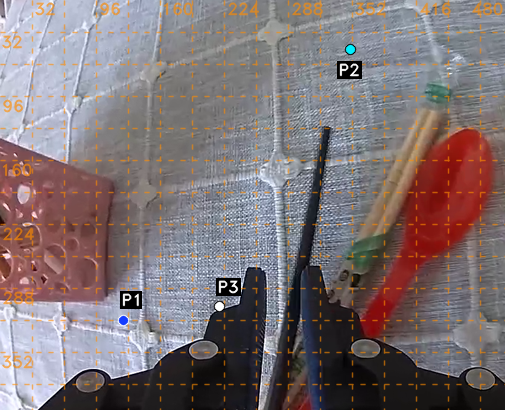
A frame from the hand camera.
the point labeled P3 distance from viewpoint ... 6.0 in.
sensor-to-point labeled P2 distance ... 5.8 in.
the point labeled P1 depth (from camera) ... 6.9 in.
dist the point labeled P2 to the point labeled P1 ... 6.6 in.
